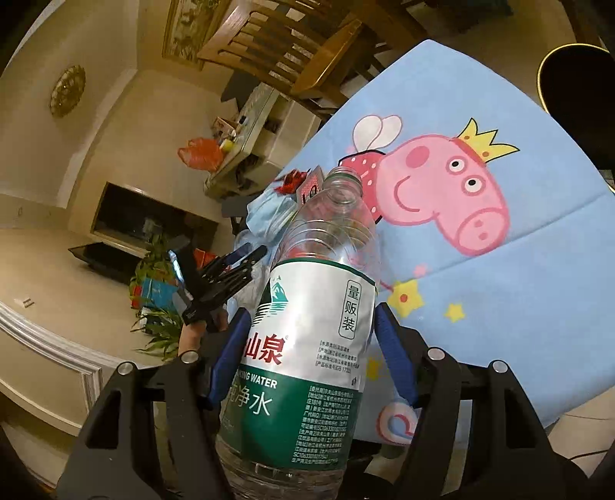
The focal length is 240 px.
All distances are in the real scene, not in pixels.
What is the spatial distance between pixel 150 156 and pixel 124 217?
38.85 inches

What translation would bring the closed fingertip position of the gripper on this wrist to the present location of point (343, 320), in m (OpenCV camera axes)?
(0.013, -0.005, -0.032)

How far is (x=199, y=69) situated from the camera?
8.012 ft

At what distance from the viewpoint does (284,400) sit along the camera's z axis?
2.94 inches

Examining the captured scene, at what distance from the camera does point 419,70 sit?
9.09 inches

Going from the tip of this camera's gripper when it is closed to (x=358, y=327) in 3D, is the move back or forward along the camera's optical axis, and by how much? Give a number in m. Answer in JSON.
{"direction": "back", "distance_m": 0.029}

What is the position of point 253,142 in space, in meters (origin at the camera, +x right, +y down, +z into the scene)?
(-0.337, -0.614, 1.263)

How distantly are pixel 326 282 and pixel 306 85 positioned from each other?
0.886m

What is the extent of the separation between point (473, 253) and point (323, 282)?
11.6 centimetres

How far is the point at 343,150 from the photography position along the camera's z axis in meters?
0.319

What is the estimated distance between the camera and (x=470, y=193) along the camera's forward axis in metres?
0.155

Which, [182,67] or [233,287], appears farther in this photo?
[182,67]

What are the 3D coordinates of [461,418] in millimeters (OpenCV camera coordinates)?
(99, 112, 101)

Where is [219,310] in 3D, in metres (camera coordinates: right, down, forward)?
(-0.144, 0.099, 0.343)

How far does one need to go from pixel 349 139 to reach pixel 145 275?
1.170 meters

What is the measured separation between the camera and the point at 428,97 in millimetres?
214

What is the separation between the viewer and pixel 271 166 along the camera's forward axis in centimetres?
140.2

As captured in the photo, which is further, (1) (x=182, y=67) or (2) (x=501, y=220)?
(1) (x=182, y=67)

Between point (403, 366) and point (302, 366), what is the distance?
3.9 cm

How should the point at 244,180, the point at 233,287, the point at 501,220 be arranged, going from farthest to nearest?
the point at 244,180, the point at 233,287, the point at 501,220

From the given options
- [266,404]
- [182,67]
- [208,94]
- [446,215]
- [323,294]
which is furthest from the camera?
[208,94]

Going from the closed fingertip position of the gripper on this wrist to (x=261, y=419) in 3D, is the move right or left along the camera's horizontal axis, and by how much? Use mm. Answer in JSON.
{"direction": "left", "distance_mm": 20}

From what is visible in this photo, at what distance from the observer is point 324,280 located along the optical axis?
10.5 centimetres

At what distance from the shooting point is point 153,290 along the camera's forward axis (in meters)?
0.871

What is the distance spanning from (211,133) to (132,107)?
148.2 cm

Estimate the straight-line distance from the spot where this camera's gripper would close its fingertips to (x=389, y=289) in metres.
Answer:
0.091

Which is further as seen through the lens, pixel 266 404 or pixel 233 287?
pixel 233 287
